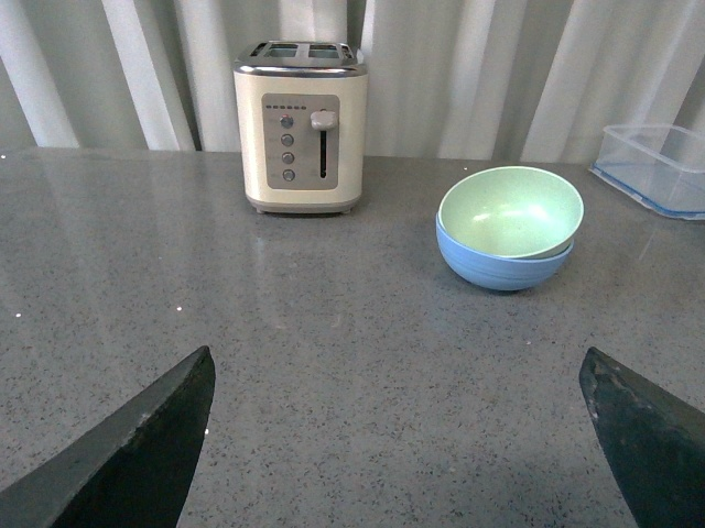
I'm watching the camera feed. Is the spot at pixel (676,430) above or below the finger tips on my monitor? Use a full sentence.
In the picture, the spot at pixel (676,430) is below the finger tips.

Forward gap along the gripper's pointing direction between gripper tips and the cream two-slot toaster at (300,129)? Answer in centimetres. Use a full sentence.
In the gripper's forward direction, the gap from the tips to the cream two-slot toaster at (300,129) measures 42.3 cm.

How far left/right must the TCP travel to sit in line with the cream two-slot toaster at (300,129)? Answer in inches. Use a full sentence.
Lining my fingers up with the cream two-slot toaster at (300,129) takes a sideways move of 2.6 in left.

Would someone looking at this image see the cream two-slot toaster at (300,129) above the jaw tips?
Yes.

